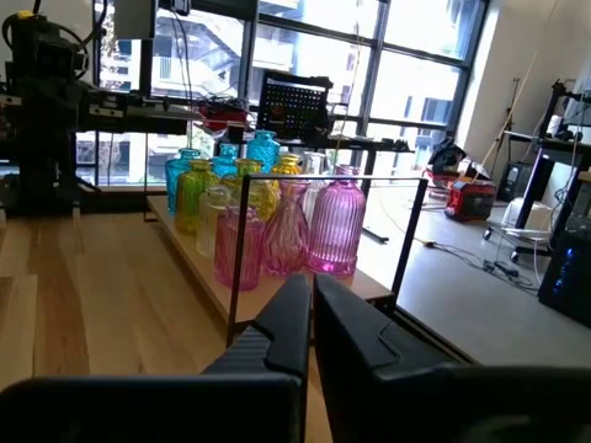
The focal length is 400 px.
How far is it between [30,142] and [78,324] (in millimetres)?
355

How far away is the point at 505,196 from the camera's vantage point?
16.693 ft

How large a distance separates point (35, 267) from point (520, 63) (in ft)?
17.659

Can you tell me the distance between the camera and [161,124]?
1.106 metres

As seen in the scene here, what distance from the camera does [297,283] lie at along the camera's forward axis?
0.318 ft

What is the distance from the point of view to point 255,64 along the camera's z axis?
3470mm

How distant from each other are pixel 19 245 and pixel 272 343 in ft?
1.943

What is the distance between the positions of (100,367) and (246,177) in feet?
0.691

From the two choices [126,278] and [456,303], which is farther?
[456,303]

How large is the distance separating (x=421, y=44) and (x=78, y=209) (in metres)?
4.337

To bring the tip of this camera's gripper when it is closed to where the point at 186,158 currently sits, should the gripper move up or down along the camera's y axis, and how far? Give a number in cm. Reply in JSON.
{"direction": "up", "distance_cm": 11.0}

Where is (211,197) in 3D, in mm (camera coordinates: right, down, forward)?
(-100, -28, 469)

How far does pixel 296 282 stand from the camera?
9.8cm

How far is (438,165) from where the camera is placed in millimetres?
4911

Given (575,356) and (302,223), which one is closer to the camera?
(302,223)

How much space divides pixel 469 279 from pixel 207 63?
2.647m

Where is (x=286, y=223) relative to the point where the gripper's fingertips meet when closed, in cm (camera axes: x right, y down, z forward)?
(-1.5, -1.6, 32.5)

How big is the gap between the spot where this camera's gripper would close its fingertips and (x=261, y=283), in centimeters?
32.7

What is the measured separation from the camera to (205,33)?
3179mm

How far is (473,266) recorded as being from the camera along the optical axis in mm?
3219

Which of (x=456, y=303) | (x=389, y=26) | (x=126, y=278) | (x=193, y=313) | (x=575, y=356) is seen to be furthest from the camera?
(x=389, y=26)

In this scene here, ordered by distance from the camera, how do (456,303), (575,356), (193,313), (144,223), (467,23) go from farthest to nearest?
(467,23)
(456,303)
(575,356)
(144,223)
(193,313)

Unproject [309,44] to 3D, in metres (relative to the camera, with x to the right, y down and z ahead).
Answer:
(0.125, -1.595, 3.604)

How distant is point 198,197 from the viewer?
0.521 metres

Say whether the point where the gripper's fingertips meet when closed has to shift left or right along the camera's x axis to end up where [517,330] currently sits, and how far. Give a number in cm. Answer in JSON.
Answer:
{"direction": "right", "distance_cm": 126.7}

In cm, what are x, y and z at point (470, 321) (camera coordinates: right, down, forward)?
(101.1, 58.1, 235.4)

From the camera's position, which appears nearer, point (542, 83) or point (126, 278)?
point (126, 278)
